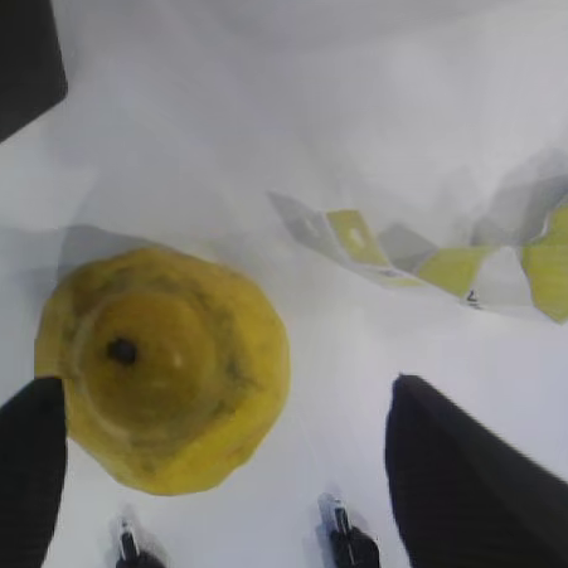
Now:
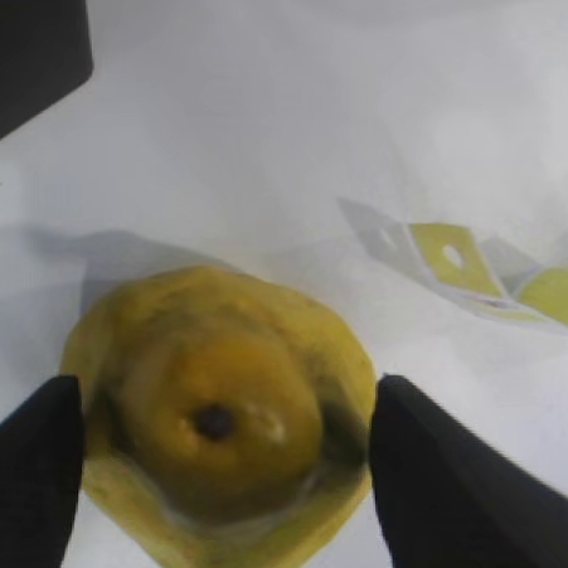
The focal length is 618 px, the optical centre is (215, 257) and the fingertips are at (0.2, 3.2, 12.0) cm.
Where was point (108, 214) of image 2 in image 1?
[77, 210]
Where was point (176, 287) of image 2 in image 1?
[124, 264]
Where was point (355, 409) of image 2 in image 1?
[256, 354]
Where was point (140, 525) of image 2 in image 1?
[94, 442]
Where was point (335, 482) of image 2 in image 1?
[235, 406]
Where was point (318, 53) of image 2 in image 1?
[248, 74]
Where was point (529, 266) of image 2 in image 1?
[427, 247]
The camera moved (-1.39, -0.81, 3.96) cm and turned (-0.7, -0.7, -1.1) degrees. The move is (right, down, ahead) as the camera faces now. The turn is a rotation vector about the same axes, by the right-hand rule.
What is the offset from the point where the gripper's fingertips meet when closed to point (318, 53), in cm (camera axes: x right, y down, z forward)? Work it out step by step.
Match in image 1: (248, 74)
Lens distortion: small
With the camera's turn undone = (248, 74) rotated by (0.7, 0.7, 1.1) degrees = (259, 66)
Disparity in x = 259 - 318 = -59 px
Pixels from centre = 259 - 215 = 44 px
Depth = (focal length * move right - pixels from centre * move ahead) / disparity = (618 * (-1.39) - 44 * 3.96) / (-59) = (-859.02 - 174.24) / (-59) = -1033.26 / (-59) = 17.5 cm
Right of the camera = (x - centre x) * depth / focal length = (318 - 215) * 17.5 / 618 = 2.9 cm
Down from the camera = (y - centre y) * depth / focal length = (53 - 257) * 17.5 / 618 = -5.8 cm
From the fingertips = (right, down, depth) - fingertips = (2.9, -5.8, 17.5) - (0.2, 3.2, 12.0) = (2.7, -9.0, 5.5) cm
Between the fingers? no
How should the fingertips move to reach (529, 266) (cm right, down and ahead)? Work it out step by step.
Match in image 1: (427, 247)
Lens distortion: small
With the camera's turn undone = (427, 247) rotated by (0.7, 0.7, 1.1) degrees = (436, 244)
Disparity in x = 436 - 529 = -93 px
Pixels from centre = 436 - 215 = 221 px
Depth = (focal length * move right - pixels from centre * move ahead) / disparity = (618 * (-1.39) - 221 * 3.96) / (-93) = (-859.02 - 875.16) / (-93) = -1734.18 / (-93) = 18.6 cm
Right of the camera ~ 9.3 cm
Down from the camera ~ 0.3 cm
From the fingertips = (right, down, depth) - fingertips = (9.3, 0.3, 18.6) - (0.2, 3.2, 12.0) = (9.1, -2.9, 6.6) cm
Between the fingers? no
